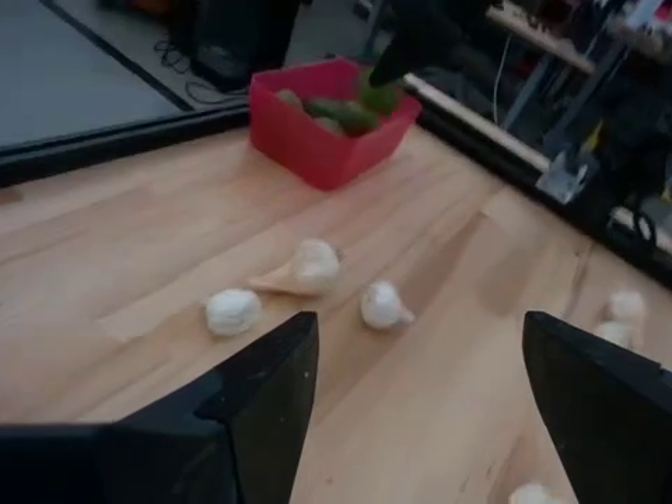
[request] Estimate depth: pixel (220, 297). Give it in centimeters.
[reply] approx. 29.8 cm
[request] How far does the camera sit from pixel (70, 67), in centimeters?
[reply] approx. 210.2 cm
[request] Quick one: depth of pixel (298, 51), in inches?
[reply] approx. 118.5 in
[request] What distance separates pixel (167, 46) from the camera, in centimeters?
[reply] approx. 252.6 cm
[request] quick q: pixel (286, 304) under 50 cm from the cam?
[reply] yes
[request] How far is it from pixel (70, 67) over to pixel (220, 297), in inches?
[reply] approx. 89.0 in
